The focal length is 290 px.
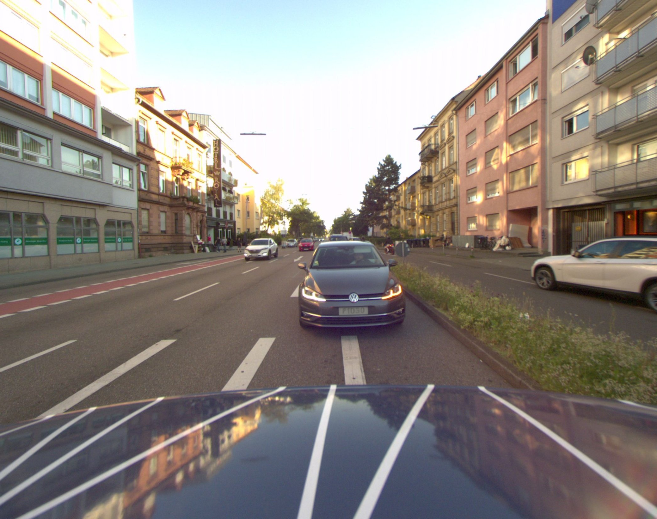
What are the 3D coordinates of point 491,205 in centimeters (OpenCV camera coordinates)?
(1455, -487, 2518)

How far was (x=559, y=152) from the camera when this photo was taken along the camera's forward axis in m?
17.1

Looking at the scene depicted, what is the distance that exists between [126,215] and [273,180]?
35.8 m

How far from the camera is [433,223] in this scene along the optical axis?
3993 cm

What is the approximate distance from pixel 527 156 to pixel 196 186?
32.5 metres

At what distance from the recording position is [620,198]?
13610 millimetres

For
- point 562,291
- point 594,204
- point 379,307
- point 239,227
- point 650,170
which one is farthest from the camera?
point 239,227

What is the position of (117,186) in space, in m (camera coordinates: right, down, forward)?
(-15.23, -5.26, 20.70)

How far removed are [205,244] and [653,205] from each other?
3462cm

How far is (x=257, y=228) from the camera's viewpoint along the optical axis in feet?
177

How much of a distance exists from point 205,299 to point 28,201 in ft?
46.1

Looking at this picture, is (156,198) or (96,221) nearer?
(96,221)

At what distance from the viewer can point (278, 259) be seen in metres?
23.2

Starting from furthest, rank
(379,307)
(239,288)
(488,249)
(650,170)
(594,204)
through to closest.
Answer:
(488,249), (594,204), (650,170), (239,288), (379,307)

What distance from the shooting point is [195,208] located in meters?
30.3

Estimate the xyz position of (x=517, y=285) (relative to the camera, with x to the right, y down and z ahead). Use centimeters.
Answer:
(639, 86, 969)

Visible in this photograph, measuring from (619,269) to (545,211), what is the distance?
15071mm

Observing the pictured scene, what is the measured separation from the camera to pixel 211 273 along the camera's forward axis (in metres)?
15.0

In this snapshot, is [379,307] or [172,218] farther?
[172,218]

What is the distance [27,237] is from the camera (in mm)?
15502

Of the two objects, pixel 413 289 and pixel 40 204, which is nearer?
pixel 413 289

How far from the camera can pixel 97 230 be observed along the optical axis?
19.3 metres

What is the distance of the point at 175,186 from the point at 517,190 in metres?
31.5
